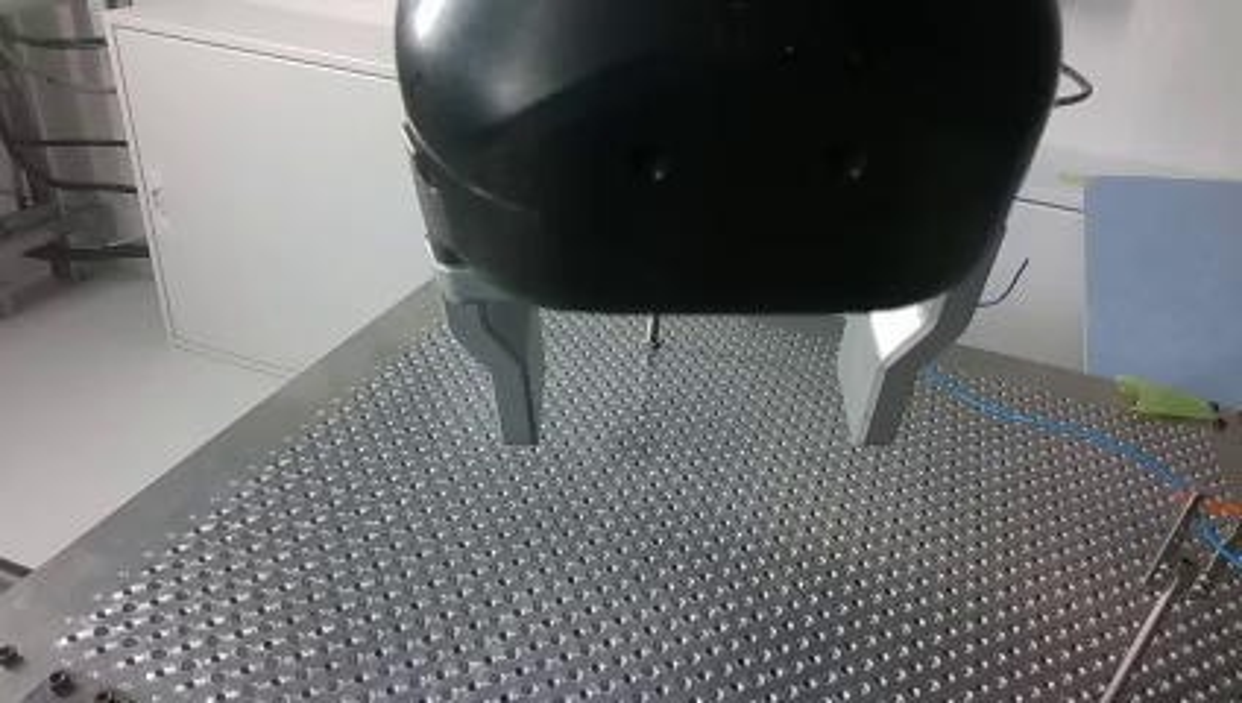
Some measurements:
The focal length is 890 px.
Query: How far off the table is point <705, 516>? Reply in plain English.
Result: Point <705, 516> is 0.000 meters above the table.
